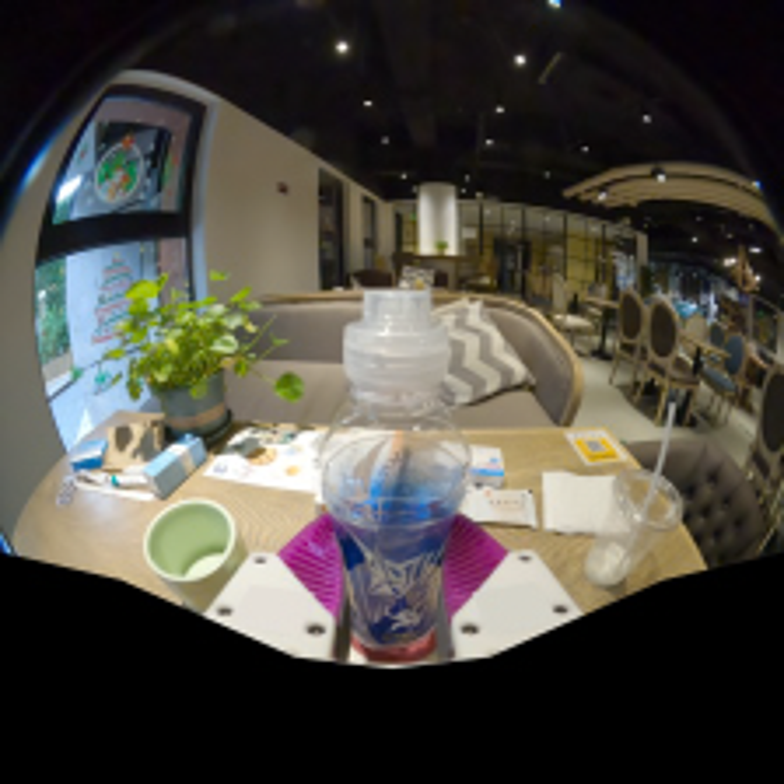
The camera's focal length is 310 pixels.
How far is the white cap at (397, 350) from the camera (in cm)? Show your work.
Physical size ≈ 3.0 cm
Edges: (397, 292), (397, 390)
Apparent size = 390 - 292 = 98 px
Depth = focal length × physical size / apparent size = 310 × 3.0 / 98 = 9.5 cm
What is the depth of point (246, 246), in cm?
191.2
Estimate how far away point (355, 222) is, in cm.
441.6
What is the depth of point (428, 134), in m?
3.018
